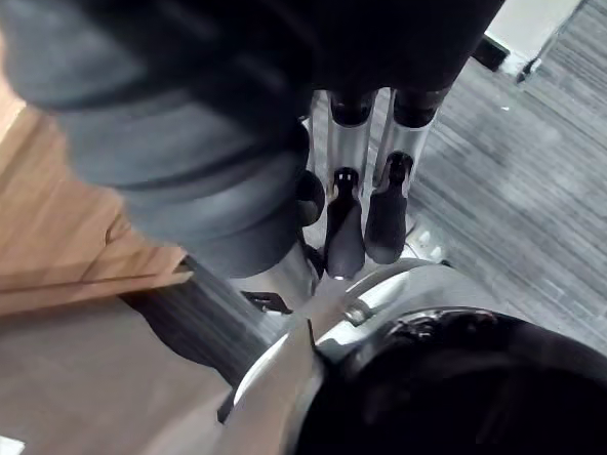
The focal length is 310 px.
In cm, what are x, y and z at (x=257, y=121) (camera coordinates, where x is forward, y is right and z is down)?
(5.1, -0.7, -1.7)

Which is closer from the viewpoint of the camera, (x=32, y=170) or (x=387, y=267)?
(x=387, y=267)

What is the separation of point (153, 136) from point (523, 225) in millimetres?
648

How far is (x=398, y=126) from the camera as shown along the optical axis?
0.116m

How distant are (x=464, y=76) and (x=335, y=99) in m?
0.608

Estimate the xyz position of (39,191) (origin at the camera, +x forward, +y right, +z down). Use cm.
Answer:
(25.3, -21.4, -2.9)

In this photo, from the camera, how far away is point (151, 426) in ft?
1.206

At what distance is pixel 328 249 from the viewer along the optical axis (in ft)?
0.388

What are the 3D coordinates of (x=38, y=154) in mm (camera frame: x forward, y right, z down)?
(233, -197, -54)

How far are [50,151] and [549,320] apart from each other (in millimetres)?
716

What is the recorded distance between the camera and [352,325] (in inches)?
2.94

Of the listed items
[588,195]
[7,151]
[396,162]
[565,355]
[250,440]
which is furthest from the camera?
[588,195]

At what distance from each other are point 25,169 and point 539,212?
2.290 feet

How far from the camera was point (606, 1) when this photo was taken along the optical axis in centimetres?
56.1

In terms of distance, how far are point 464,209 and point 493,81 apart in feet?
0.790

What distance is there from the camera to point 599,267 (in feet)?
1.728

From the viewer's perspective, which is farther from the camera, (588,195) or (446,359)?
(588,195)

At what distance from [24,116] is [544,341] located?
295 mm

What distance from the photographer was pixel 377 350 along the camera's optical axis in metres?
0.066

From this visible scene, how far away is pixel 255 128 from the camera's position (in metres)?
0.051

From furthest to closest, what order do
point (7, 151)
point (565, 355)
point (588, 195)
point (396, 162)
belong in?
point (588, 195)
point (7, 151)
point (396, 162)
point (565, 355)

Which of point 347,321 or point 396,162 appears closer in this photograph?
point 347,321

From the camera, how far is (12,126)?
207 millimetres
